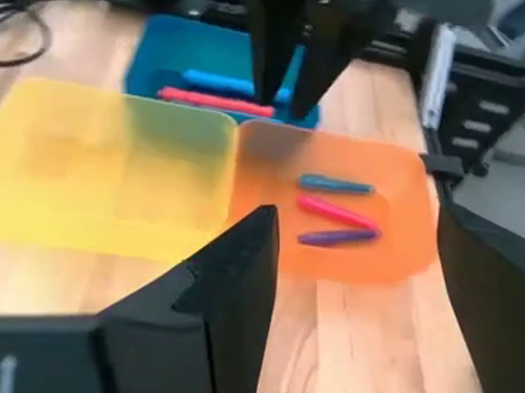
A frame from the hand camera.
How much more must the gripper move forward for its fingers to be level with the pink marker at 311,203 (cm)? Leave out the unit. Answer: 31.7
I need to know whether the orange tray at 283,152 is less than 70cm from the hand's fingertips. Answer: yes
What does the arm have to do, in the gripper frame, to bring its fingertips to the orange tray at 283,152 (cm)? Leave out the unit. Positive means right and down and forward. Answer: [-4.8, 10.4, 33.2]
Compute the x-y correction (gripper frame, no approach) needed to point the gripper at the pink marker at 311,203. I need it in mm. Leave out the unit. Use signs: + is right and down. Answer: [-20, 152]
